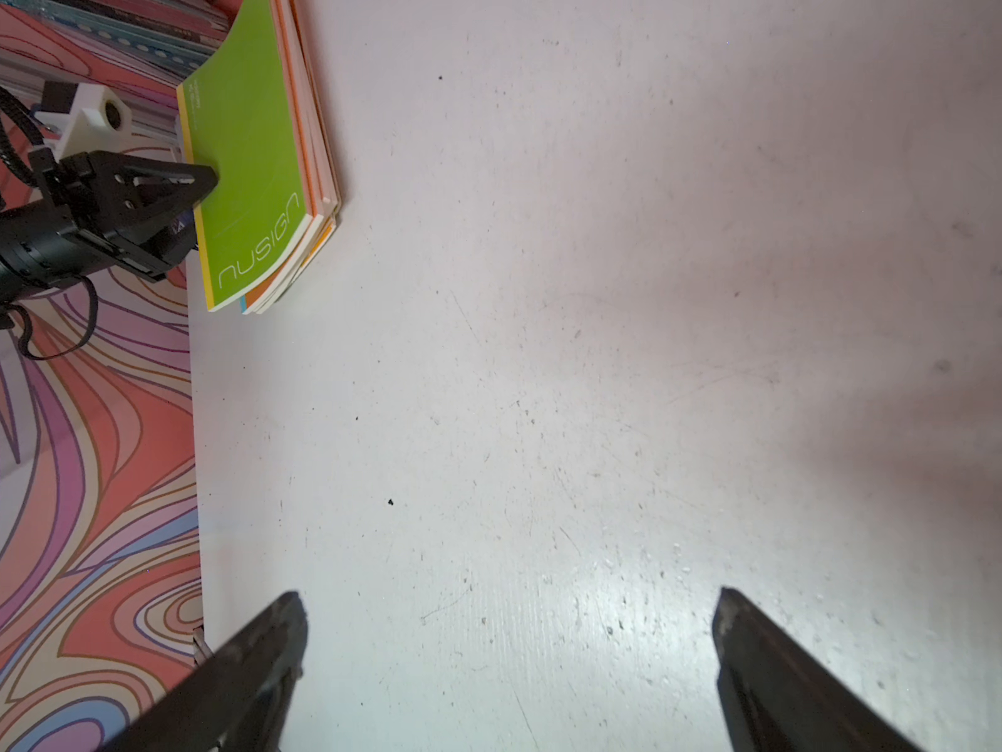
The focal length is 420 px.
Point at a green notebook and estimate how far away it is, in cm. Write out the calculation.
Position in the image: (237, 129)
Endpoints: (226, 39), (261, 279)
Apparent span = sqrt((261 - 226)^2 + (279 - 39)^2) = 243 px
Real span ≈ 21.0 cm
Distance = focal length * real span / apparent span = 420 * 21.0 / 243 = 36.3 cm
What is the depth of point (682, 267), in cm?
14.6
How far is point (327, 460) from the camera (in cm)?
33.1
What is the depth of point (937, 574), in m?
0.11
